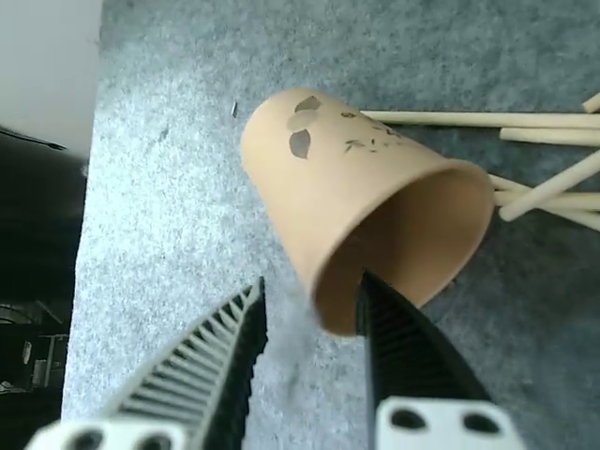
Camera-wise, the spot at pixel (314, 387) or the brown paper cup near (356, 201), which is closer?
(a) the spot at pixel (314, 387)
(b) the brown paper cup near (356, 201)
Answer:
(b)
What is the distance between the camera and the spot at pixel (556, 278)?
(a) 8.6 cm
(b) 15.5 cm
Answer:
(b)
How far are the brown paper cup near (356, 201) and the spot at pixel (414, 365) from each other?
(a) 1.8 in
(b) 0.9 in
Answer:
(a)
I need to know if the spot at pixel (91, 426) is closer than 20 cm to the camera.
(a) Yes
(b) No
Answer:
(a)
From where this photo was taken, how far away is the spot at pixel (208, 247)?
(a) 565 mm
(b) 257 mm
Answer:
(b)
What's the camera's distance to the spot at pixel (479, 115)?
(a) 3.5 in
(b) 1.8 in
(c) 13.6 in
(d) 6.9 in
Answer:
(d)
